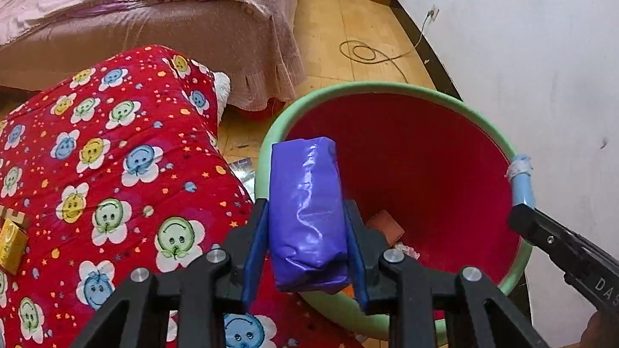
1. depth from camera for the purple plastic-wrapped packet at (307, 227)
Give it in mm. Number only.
99
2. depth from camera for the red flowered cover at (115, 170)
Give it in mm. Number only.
166
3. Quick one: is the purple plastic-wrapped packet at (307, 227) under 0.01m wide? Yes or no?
no
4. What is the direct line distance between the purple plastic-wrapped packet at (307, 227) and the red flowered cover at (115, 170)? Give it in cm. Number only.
16.8
